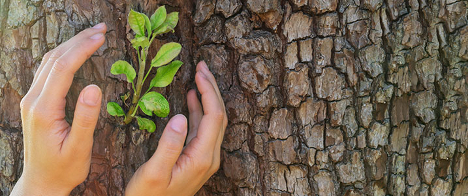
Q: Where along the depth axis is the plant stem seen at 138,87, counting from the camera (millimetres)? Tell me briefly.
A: 573 millimeters, roughly.
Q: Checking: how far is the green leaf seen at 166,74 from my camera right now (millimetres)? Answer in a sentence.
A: The camera is 577 millimeters from the green leaf seen at 166,74.
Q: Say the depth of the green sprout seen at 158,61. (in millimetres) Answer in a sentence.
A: It's roughly 568 millimeters from the lens.
